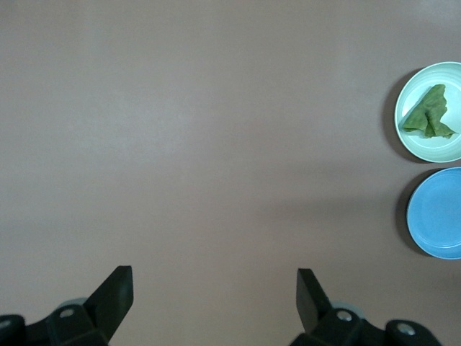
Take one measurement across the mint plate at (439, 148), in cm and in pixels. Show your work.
True span ~ 19.0 cm
Edges: (427, 66), (427, 161)
Apparent span = 161 - 66 = 95 px
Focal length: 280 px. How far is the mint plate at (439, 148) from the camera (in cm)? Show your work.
Distance from the camera = focal length * true span / apparent span = 280 * 19.0 / 95 = 56.0 cm
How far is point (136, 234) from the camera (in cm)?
60.4
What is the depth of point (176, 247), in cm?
60.6
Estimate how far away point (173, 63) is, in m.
0.571
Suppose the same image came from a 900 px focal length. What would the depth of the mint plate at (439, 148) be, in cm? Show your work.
Distance from the camera = focal length * true span / apparent span = 900 * 19.0 / 95 = 180.0 cm
